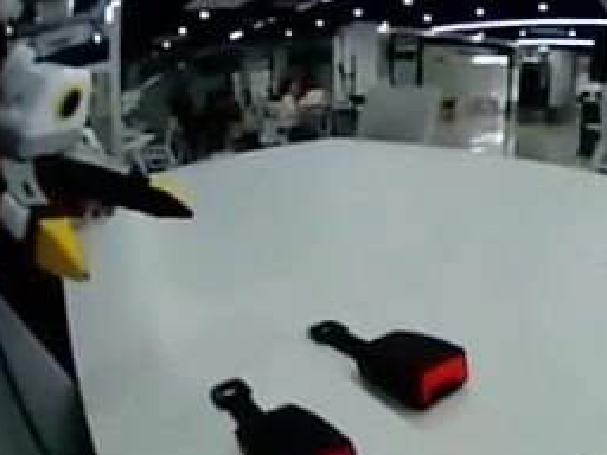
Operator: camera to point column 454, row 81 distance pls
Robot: 6.36 metres.
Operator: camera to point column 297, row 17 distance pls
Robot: 6.85 metres.
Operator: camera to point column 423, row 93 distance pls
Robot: 1.85 metres.
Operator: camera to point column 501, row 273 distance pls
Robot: 0.53 metres.
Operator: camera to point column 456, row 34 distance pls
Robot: 6.56 metres.
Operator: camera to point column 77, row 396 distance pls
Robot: 0.41 metres.
